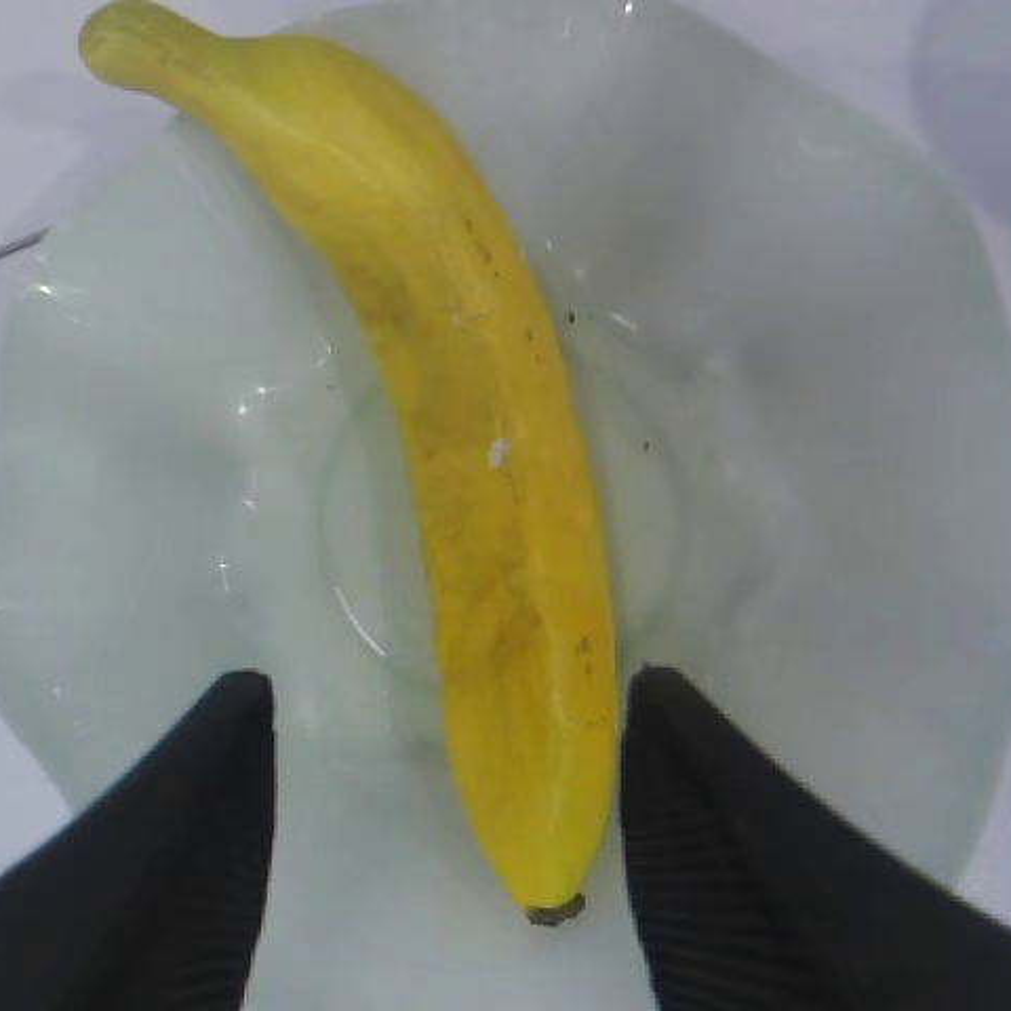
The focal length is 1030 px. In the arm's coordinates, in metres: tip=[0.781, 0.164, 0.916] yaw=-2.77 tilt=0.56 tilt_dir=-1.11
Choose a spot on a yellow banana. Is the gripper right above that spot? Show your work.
Yellow banana: pixel (491, 466)
Where the gripper would land: (468, 712)
Gap right in the image ~ 0.005 m
Gap up in the image ~ 0.049 m
Image right, in the arm's axes = (cos(yaw), sin(yaw)) = (cos(-2.77), sin(-2.77)) = (-0.932, -0.363)
Image up, in the arm's axes = (-sin(yaw), cos(yaw)) = (0.363, -0.932)
Move = gap right * image right + gap up * image up = 0.005 * (-0.932, -0.363) + 0.049 * (0.363, -0.932) = (0.013, -0.047) m
Goal = tip + move = (0.781, 0.164) + (0.013, -0.047) = (0.794, 0.117) m
Distance to move = sqrt(0.013**2 + (-0.047)**2) = 0.049 m
Lined up (within 0.02 m)? 0.049 >= 0.02, so no
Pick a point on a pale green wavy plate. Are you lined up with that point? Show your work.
Pale green wavy plate: pixel (849, 422)
Where the gripper would land: (468, 712)
Gap right in the image ~ 0.090 m
Gap up in the image ~ 0.068 m
Image right, in the arm's axes = (cos(yaw), sin(yaw)) = (cos(-2.77), sin(-2.77)) = (-0.932, -0.363)
Image up, in the arm's axes = (-sin(yaw), cos(yaw)) = (0.363, -0.932)
Move = gap right * image right + gap up * image up = 0.090 * (-0.932, -0.363) + 0.068 * (0.363, -0.932) = (-0.059, -0.096) m
Goal = tip + move = (0.781, 0.164) + (-0.059, -0.096) = (0.722, 0.068) m
Distance to move = sqrt((-0.059)**2 + (-0.096)**2) = 0.113 m
Lined up (within 0.02 m)? 0.113 >= 0.02, so no
